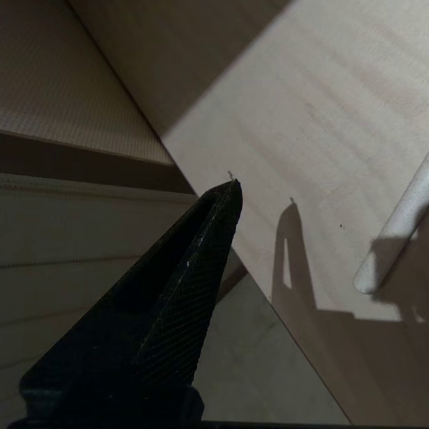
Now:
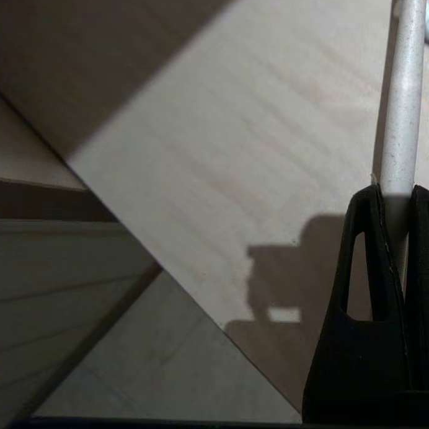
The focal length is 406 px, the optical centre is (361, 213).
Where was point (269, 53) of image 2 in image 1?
[334, 37]
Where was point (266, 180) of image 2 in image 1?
[321, 164]
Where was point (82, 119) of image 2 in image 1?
[174, 103]
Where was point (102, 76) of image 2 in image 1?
[192, 64]
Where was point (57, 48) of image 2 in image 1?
[160, 40]
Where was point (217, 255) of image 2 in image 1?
[272, 233]
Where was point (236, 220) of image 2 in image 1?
[291, 201]
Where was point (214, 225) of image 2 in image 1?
[271, 204]
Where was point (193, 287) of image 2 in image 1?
[250, 261]
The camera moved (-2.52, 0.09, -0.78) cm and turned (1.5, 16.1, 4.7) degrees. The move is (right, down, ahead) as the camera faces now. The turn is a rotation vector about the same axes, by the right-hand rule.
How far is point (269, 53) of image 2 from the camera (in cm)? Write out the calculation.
Match in image 1: (334, 37)
Lens distortion: small
With the camera's turn undone = (334, 37) rotated by (-1.5, -16.1, -4.7) degrees = (200, 46)
Parallax in x = 200 - 269 = -69 px
Pixels from centre = 200 - 361 = -161 px
Depth = (focal length * move right - pixels from centre * move ahead) / parallax = (406 * (-2.52) - (-161) * (-0.78)) / (-69) = (-1023.12 - 125.58) / (-69) = -1148.7 / (-69) = 16.6 cm
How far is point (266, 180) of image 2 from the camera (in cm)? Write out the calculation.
Match in image 1: (321, 164)
Lens distortion: small
With the camera's turn undone = (321, 164) rotated by (-1.5, -16.1, -4.7) degrees = (196, 180)
Parallax in x = 196 - 266 = -70 px
Pixels from centre = 196 - 361 = -165 px
Depth = (focal length * move right - pixels from centre * move ahead) / parallax = (406 * (-2.52) - (-165) * (-0.78)) / (-70) = (-1023.12 - 128.7) / (-70) = -1151.82 / (-70) = 16.5 cm
